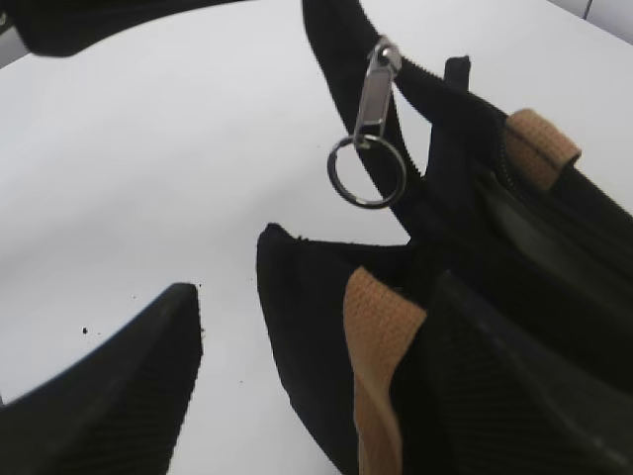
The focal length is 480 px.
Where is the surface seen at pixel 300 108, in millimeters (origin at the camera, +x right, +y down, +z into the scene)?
(-17, -102, 444)

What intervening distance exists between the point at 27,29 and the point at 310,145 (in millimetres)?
302

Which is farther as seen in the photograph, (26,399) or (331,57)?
(331,57)

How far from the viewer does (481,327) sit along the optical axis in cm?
9.3

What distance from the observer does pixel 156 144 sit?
45.0 cm

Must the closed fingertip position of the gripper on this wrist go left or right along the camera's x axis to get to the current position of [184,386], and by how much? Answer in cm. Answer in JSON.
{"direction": "left", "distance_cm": 2.8}

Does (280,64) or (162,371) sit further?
(280,64)

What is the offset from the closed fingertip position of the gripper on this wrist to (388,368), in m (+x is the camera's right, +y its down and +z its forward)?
(0.023, 0.021, 0.030)

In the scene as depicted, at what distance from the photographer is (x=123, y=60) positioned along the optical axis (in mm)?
516

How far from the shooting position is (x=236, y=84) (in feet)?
1.550

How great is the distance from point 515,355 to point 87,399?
69 mm

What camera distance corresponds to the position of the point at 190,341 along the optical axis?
0.362 ft

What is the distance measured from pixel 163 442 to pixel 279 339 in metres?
0.127

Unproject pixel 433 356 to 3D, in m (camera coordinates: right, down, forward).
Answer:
(0.027, 0.032, 0.114)

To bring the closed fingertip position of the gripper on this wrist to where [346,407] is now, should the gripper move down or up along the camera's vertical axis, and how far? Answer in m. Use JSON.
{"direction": "down", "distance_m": 0.060}

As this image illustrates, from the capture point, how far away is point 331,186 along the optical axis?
0.397 metres

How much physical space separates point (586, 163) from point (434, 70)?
15.3 cm

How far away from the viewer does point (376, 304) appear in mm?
148

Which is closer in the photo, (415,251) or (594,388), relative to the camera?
(594,388)

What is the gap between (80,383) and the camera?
0.076 metres

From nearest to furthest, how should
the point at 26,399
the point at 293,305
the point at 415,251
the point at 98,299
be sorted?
the point at 26,399 → the point at 415,251 → the point at 293,305 → the point at 98,299

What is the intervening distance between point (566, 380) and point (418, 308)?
0.065 meters

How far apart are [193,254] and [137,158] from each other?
121 millimetres

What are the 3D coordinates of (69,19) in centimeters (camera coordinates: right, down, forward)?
(-6.4, -5.2, 12.7)

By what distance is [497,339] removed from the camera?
0.089 meters

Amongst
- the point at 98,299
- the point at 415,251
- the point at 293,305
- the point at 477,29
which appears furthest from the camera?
the point at 477,29

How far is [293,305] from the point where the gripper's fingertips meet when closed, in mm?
69
